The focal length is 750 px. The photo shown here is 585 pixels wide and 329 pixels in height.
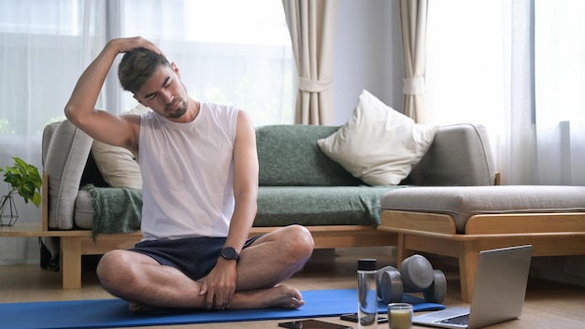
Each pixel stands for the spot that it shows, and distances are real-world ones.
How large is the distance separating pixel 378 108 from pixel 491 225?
5.34ft

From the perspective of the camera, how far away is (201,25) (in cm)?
488

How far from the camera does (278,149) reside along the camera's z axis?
4.29 m

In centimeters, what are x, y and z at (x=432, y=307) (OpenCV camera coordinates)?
(49, 50, 265)

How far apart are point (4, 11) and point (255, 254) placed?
287 cm

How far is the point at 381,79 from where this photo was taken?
5348 millimetres

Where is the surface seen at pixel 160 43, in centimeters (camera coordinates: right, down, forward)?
(-84, -77, 479)

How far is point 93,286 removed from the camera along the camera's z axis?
3389 millimetres

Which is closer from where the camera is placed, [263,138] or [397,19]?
[263,138]

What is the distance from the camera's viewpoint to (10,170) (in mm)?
3906

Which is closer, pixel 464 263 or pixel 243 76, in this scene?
pixel 464 263

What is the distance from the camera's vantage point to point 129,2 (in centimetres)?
477

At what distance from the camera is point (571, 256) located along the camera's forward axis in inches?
130

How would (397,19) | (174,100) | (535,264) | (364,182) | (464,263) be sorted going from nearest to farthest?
1. (174,100)
2. (464,263)
3. (535,264)
4. (364,182)
5. (397,19)

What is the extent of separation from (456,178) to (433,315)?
161 cm

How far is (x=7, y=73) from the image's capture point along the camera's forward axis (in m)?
4.55

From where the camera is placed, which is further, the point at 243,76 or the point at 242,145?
the point at 243,76

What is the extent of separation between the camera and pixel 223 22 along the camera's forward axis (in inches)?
194

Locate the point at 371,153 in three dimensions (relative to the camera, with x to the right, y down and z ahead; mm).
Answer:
(440, -60, 4188)

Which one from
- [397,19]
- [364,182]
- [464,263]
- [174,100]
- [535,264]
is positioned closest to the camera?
[174,100]

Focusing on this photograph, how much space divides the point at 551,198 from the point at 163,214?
1551mm

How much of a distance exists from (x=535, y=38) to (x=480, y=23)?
67 centimetres

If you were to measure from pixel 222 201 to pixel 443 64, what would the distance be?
264cm
